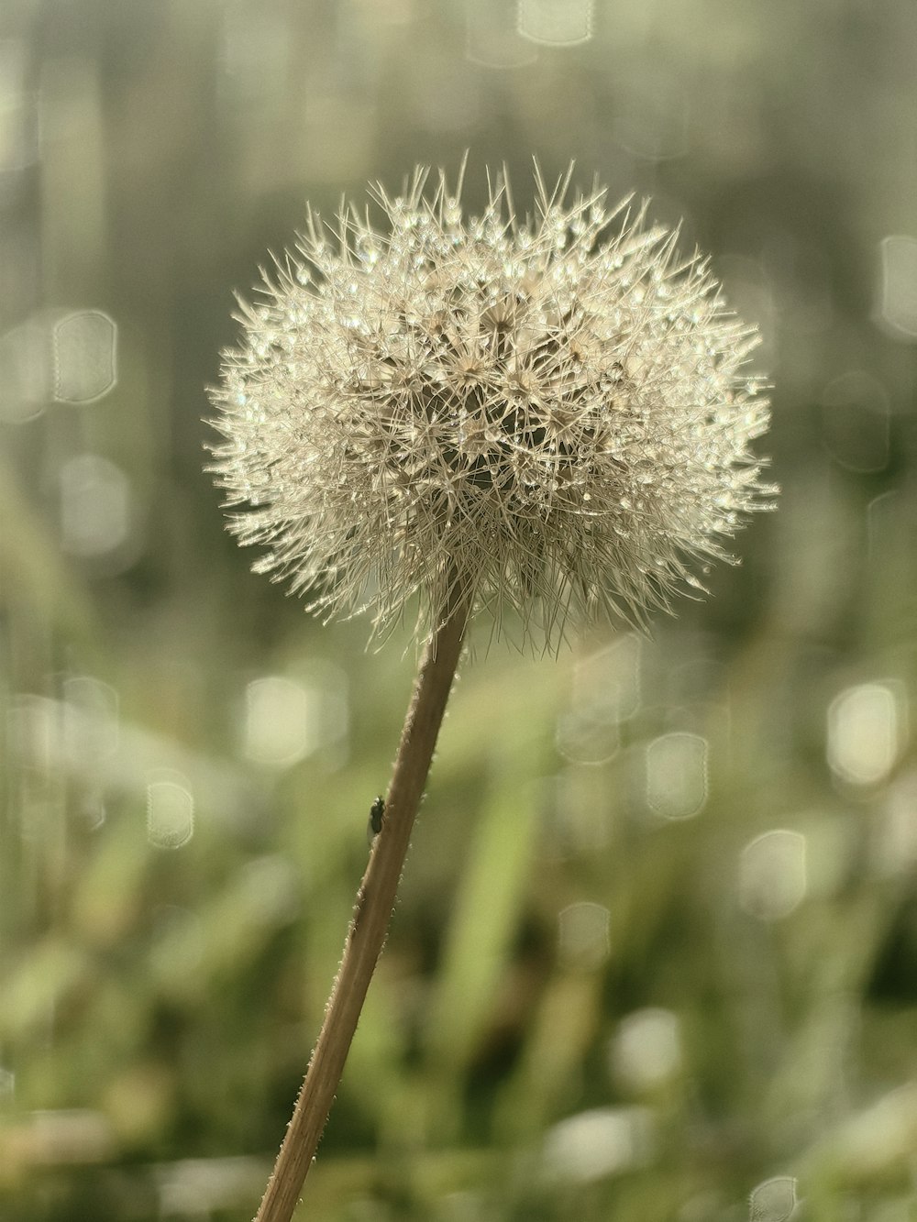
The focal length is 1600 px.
Measured across, the dandelion seed seen at (x=491, y=414) comes to 4 cm.
